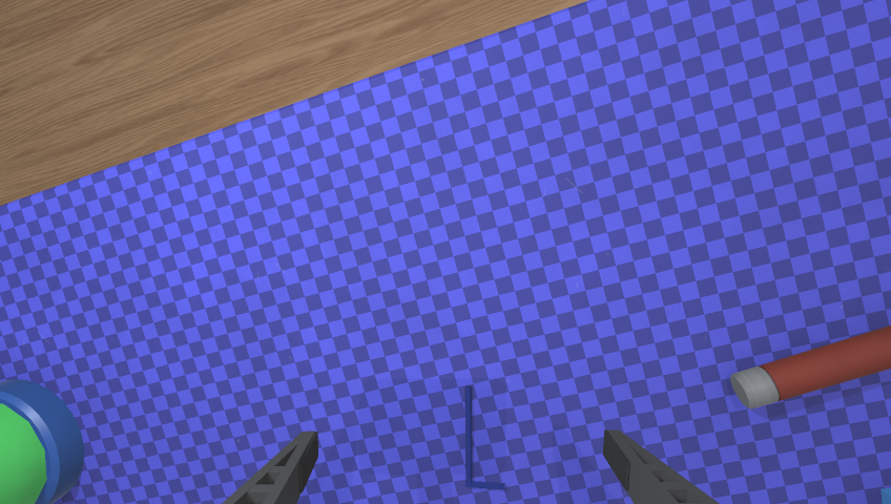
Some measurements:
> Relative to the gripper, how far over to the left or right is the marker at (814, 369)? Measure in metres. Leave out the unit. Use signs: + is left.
-0.176
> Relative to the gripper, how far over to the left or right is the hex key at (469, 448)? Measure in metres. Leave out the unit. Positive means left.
-0.010
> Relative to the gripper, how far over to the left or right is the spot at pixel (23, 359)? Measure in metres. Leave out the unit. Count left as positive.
0.286
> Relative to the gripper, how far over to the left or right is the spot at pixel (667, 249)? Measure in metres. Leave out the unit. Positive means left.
-0.115
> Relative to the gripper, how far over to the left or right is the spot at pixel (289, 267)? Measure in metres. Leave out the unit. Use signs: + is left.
0.097
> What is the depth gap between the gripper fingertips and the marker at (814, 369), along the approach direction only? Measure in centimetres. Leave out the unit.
5.8
